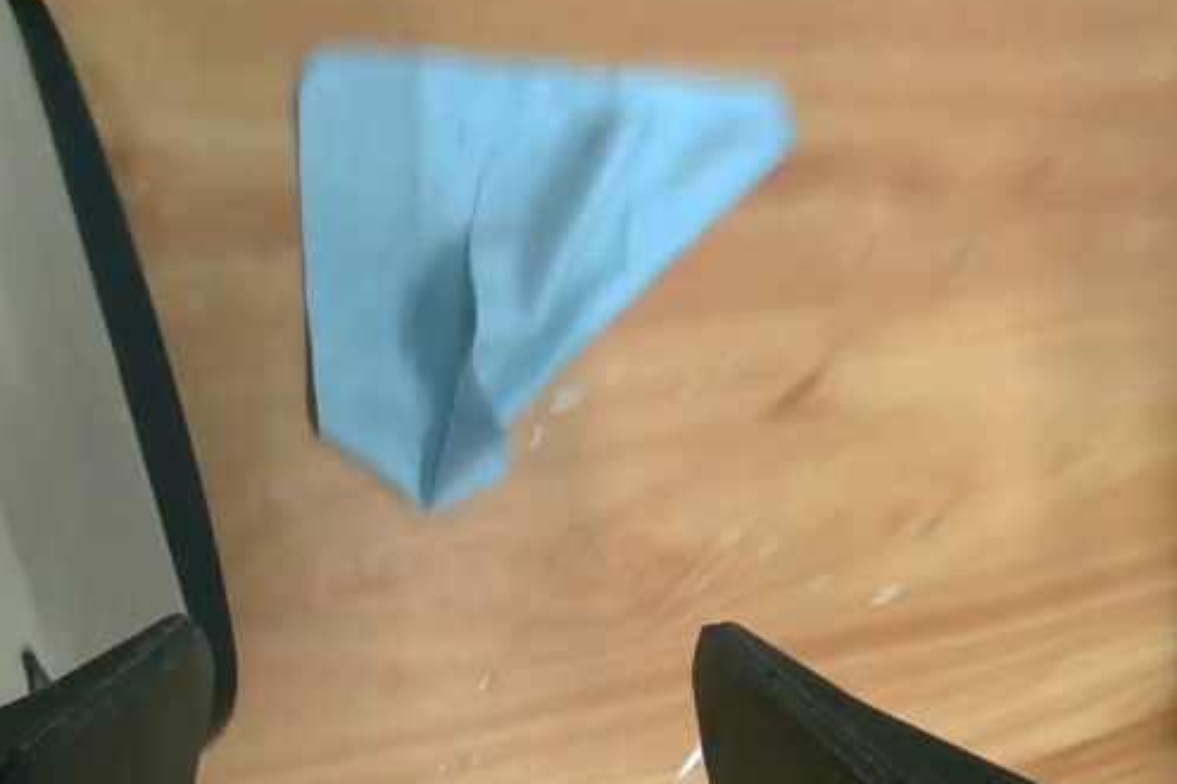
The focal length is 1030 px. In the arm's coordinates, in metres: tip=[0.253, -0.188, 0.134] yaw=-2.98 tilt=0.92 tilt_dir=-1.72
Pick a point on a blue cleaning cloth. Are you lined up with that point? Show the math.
Blue cleaning cloth: at (514, 184)
Spot straight below the gripper: (283, 573)
Offset right in the image: about 0.055 m
Offset up in the image: about 0.100 m
Image right, in the arm's axes = (cos(yaw), sin(yaw)) = (cos(-2.98), sin(-2.98)) = (-0.987, -0.161)
Image up, in the arm's axes = (-sin(yaw), cos(yaw)) = (0.161, -0.987)
Move = offset right * image right + offset up * image up = 0.055 * (-0.987, -0.161) + 0.100 * (0.161, -0.987) = (-0.038, -0.108) m
Target = tip + move = (0.253, -0.188) + (-0.038, -0.108) = (0.215, -0.296) m
Length of the move = sqrt((-0.038)^2 + (-0.108)^2) = 0.114 m
Lined up (within 0.02 m)? 0.114 >= 0.02, so no
